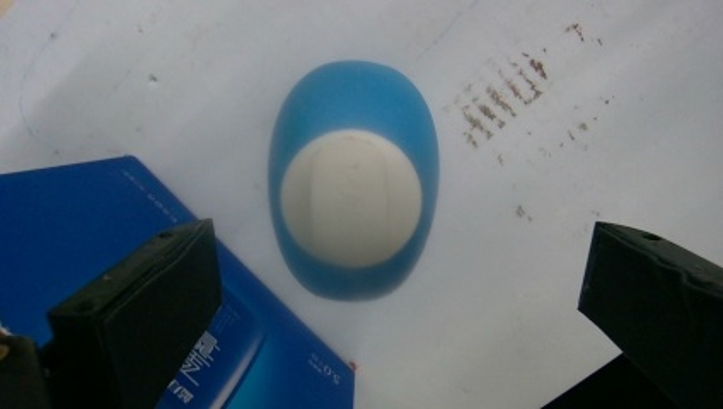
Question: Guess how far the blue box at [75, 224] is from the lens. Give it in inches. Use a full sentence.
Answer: The blue box at [75, 224] appears at a camera distance of 7.3 inches.

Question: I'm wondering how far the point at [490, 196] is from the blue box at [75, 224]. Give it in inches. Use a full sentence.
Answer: The distance of the blue box at [75, 224] from the point at [490, 196] is about 10.2 inches.

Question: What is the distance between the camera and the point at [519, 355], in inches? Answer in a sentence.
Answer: The distance between the camera and the point at [519, 355] comes out to 12.4 inches.

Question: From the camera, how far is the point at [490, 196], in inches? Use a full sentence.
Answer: In this image, the depth of the point at [490, 196] is roughly 11.0 inches.

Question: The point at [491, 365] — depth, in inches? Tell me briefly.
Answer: The depth of the point at [491, 365] is 12.5 inches.

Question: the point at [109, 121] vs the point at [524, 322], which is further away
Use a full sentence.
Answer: For the point at [109, 121] versus the point at [524, 322], the deeper object is the point at [524, 322].

